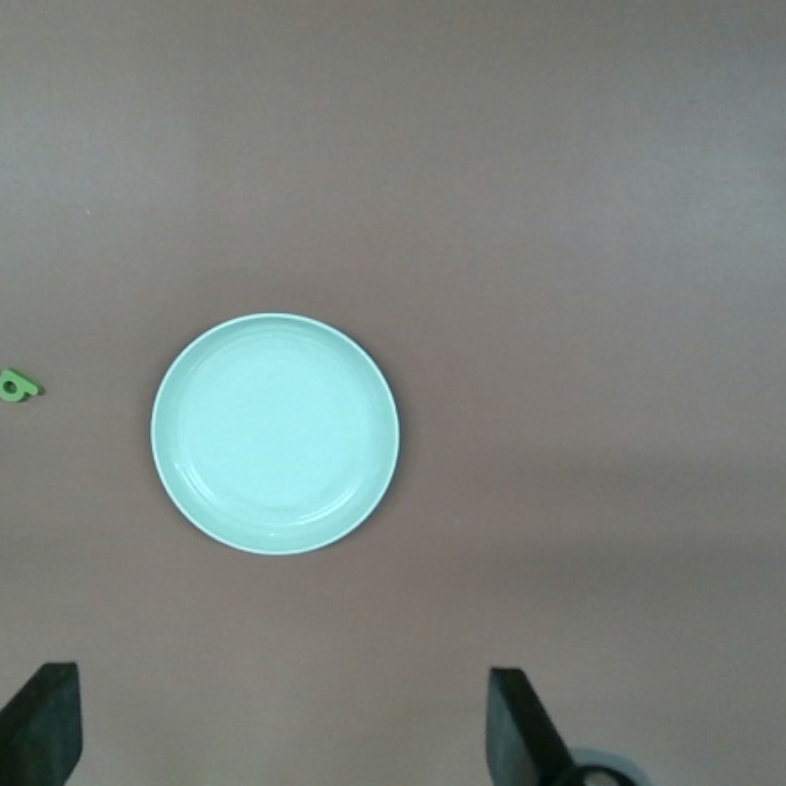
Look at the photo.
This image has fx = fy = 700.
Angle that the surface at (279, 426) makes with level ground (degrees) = 1°
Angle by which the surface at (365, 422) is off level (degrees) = 20°
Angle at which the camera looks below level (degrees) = 81°
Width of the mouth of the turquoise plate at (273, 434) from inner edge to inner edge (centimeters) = 18.7 centimetres
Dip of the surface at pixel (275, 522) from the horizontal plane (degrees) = 24°
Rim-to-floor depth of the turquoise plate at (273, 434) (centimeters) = 1.8 centimetres
